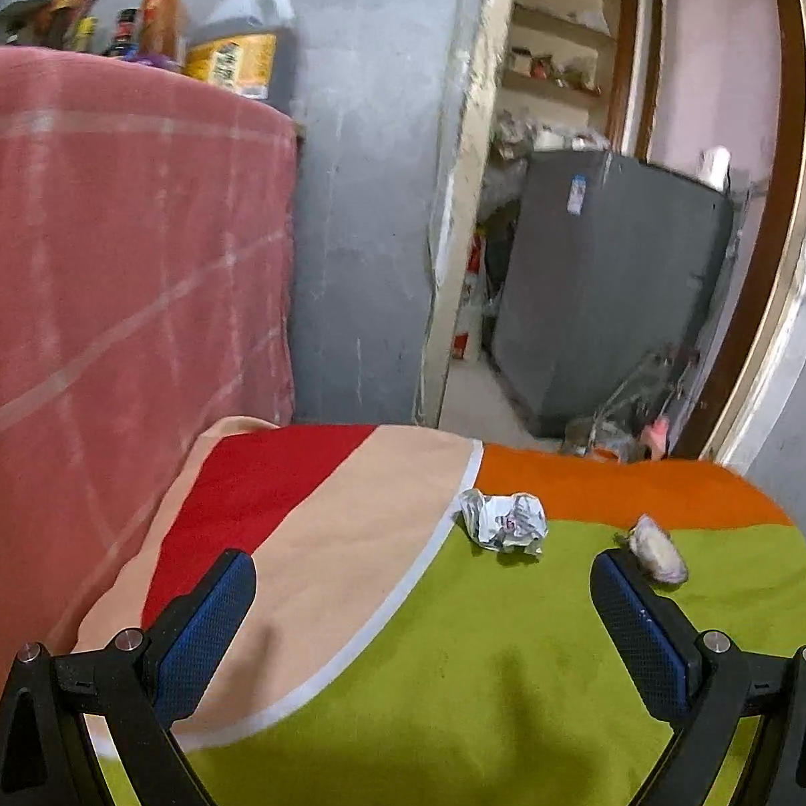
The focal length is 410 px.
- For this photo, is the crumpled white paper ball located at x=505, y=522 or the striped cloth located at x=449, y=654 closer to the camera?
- The striped cloth.
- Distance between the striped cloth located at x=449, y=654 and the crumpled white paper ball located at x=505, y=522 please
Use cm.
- 7.2 centimetres.
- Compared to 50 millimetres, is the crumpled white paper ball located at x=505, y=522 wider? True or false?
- False.
